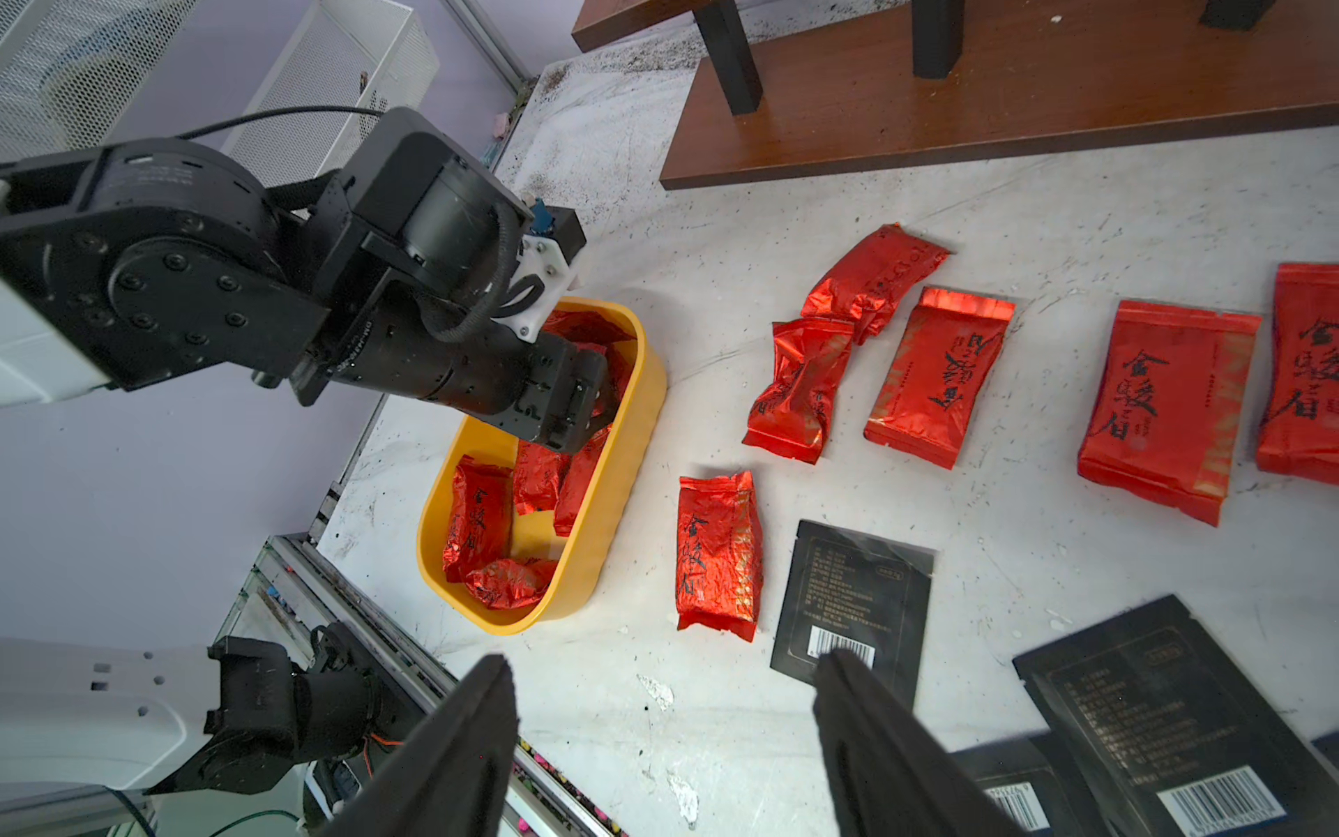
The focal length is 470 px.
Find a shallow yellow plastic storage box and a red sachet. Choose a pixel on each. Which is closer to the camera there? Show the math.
Shallow yellow plastic storage box: pixel (481, 443), depth: about 42.5 cm
Red sachet: pixel (1160, 440), depth: about 23.5 cm
Depths: 23.5 < 42.5
Closer: red sachet
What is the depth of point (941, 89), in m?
0.359
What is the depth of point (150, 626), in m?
0.549
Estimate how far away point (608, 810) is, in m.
0.312
